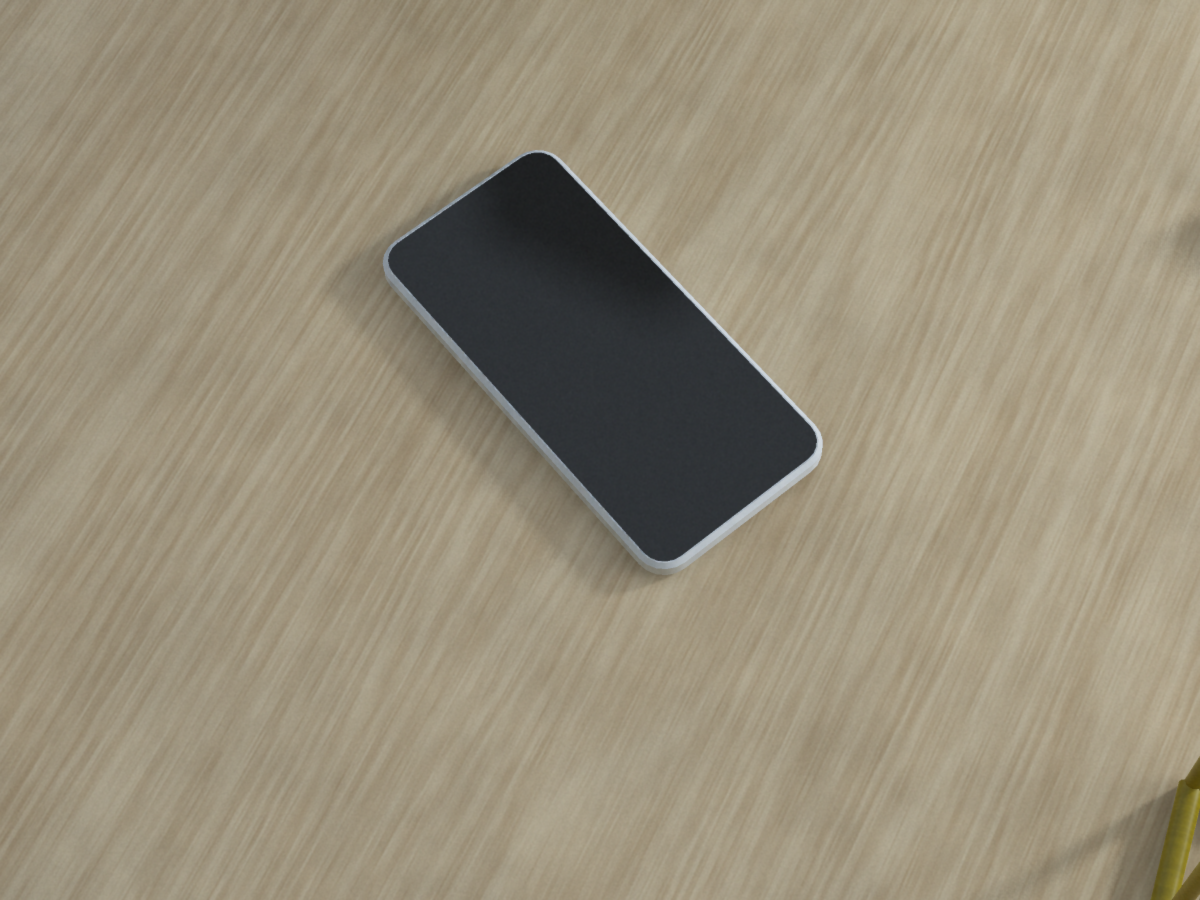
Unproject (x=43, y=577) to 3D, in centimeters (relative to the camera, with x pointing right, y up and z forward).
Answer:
(-18.2, -4.2, 78.3)

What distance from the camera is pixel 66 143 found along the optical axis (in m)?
0.86

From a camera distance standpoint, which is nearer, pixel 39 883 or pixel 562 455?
pixel 39 883

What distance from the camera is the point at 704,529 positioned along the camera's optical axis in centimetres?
77.7

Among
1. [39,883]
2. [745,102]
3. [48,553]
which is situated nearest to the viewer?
[39,883]

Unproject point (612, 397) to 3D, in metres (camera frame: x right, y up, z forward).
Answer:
(0.004, 0.018, 0.798)

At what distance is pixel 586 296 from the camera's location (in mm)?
815

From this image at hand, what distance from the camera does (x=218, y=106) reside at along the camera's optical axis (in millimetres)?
862

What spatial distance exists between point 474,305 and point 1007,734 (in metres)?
0.23

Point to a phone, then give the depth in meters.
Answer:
(603,361), 0.804 meters

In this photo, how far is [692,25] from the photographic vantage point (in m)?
0.87

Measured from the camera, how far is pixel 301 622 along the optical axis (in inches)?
30.48

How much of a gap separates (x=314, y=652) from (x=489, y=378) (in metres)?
0.11

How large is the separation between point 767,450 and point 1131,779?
0.514 ft

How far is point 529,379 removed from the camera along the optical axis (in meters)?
0.80

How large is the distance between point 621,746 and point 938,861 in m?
0.10

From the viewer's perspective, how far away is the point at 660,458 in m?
0.79

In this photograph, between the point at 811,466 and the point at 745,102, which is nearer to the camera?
the point at 811,466
